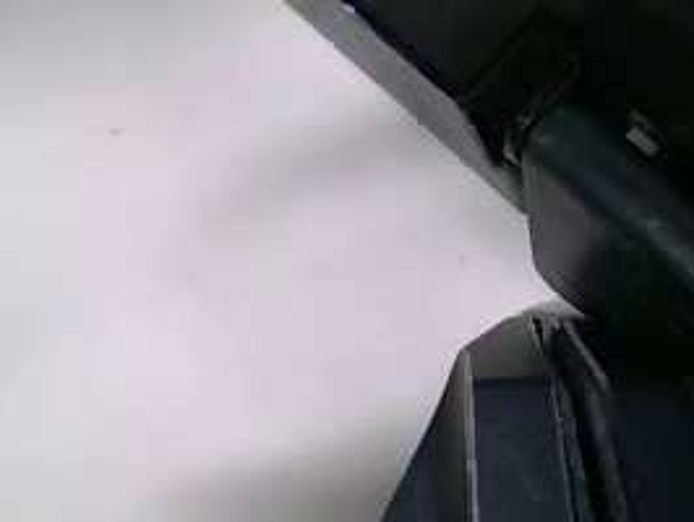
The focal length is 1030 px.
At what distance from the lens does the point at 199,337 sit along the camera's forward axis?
115 millimetres

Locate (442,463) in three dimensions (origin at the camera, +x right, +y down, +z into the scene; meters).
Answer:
(0.007, 0.014, 0.071)

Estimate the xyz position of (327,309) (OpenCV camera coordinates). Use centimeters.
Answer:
(-0.2, 0.5, 11.2)

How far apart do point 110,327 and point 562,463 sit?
0.216ft

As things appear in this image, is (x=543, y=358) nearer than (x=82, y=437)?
Yes

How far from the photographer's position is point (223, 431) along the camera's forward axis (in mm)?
110

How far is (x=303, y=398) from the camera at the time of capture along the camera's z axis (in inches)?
4.30

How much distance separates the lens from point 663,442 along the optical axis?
0.07 m

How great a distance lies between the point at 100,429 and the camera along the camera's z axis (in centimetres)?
11.5

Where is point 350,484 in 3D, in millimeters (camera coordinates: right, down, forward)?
(0, 23, 104)

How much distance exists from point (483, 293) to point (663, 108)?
35 millimetres

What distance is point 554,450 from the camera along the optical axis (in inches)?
2.72

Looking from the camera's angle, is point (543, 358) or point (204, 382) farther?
point (204, 382)

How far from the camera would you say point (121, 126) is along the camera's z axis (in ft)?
0.42

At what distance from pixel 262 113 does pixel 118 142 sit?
19mm

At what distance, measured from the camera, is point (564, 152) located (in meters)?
0.08

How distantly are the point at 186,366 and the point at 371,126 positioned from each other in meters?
0.03

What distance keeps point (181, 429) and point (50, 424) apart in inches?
0.63

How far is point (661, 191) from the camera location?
0.07 m

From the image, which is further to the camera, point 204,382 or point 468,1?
point 204,382
